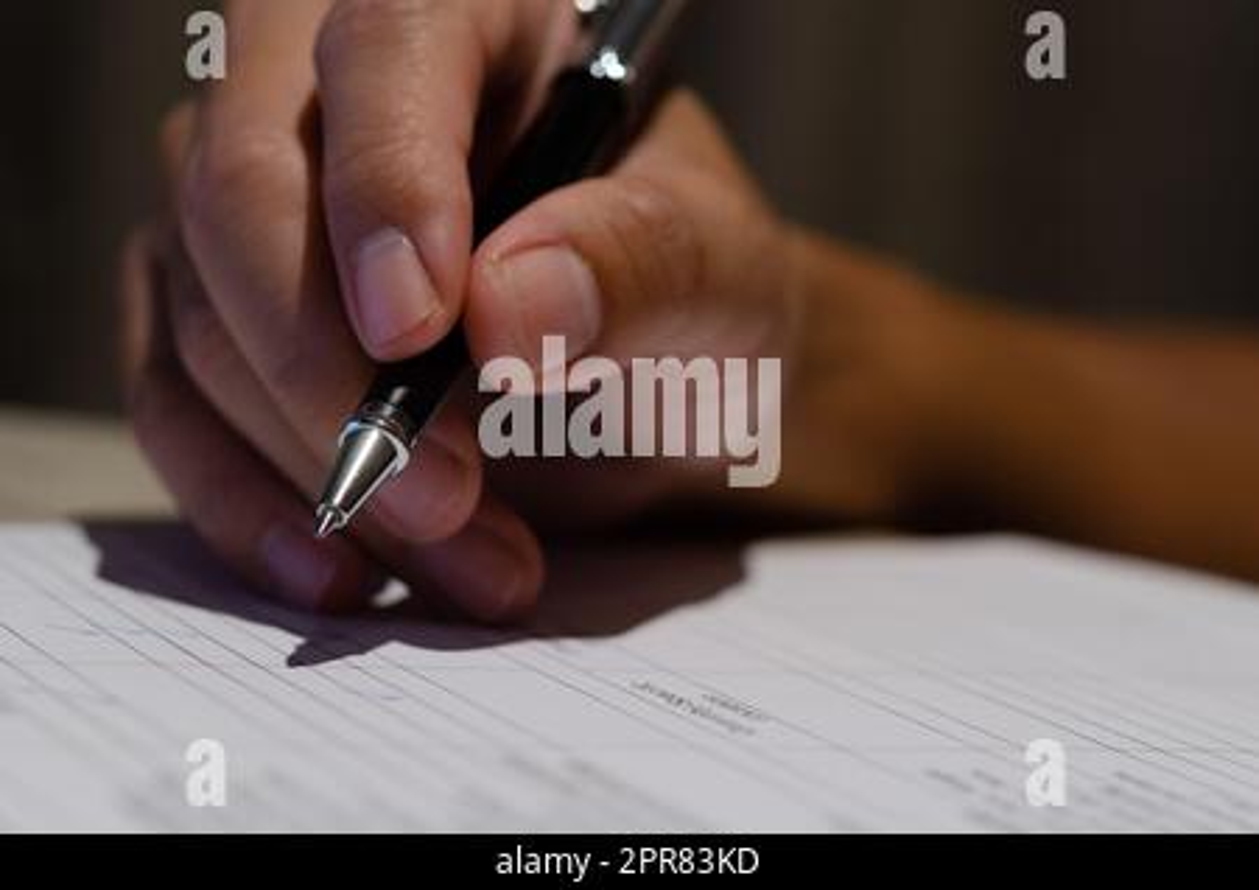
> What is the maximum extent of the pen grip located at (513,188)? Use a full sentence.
The longest visible dimension of the pen grip located at (513,188) is 5.6 centimetres.
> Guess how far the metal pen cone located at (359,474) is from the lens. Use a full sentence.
The distance from the camera to the metal pen cone located at (359,474) comes out to 30.2 centimetres.
